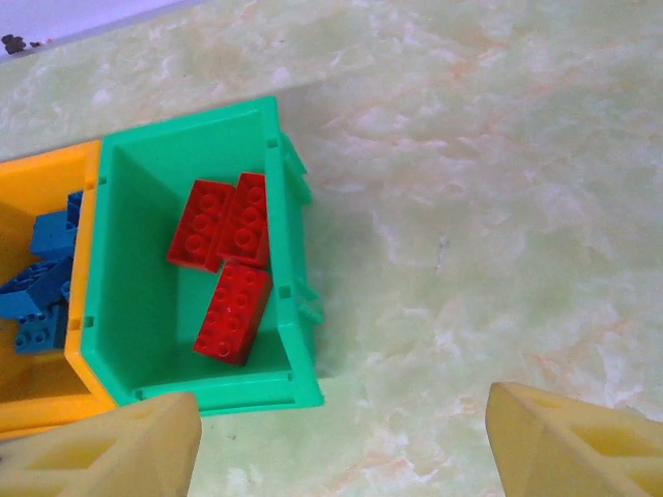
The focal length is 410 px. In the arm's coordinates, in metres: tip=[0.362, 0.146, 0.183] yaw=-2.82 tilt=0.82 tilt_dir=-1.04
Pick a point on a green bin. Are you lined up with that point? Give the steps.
Green bin: at (186, 125)
Going straight down, the gripper lands at: (403, 402)
Gap right in the picture: about -0.113 m
Gap up in the picture: about 0.164 m
Picture right, in the arm's axes = (cos(yaw), sin(yaw)) = (cos(-2.82), sin(-2.82)) = (-0.949, -0.316)
Picture up, in the arm's axes = (-sin(yaw), cos(yaw)) = (0.316, -0.949)
Move = gap right * picture right + gap up * picture up = -0.113 * (-0.949, -0.316) + 0.164 * (0.316, -0.949) = (0.159, -0.120) m
New position = tip + move = (0.362, 0.146) + (0.159, -0.120) = (0.521, 0.026) m
Length of the move = sqrt(0.159^2 + (-0.120)^2) = 0.199 m
Lined up (within 0.02 m)? 0.199 >= 0.02, so no
